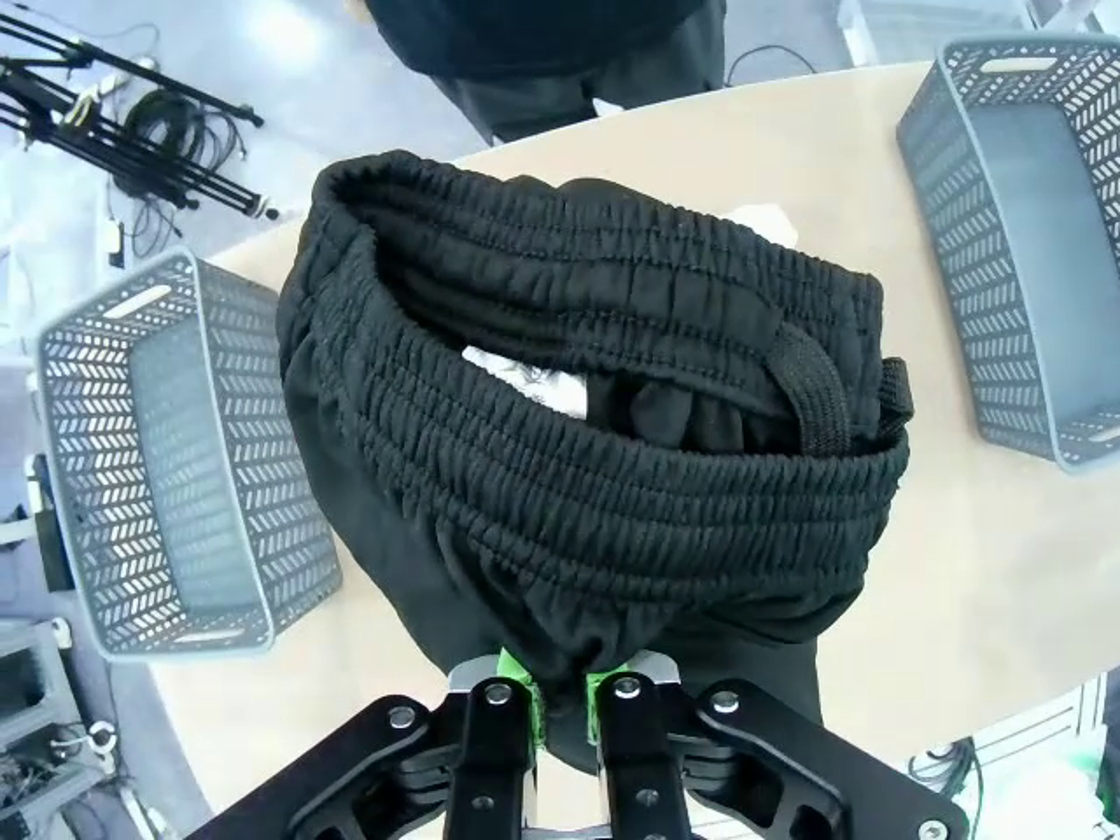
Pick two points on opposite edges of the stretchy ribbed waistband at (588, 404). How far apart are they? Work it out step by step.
True size: about 7.0 cm
Opposite edges: (556, 584), (627, 196)
Apparent size = sqrt((627 - 556)^2 + (584 - 196)^2) = 394 px
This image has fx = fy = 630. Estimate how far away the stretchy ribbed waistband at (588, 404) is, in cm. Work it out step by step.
Depth = focal length * true size / apparent size = 630 * 7.0 / 394 = 11.2 cm
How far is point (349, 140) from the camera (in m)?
1.43
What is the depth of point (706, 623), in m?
0.13
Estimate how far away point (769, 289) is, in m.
0.11
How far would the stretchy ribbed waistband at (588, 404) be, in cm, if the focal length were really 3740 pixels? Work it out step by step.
Depth = focal length * true size / apparent size = 3740 * 7.0 / 394 = 66.4 cm
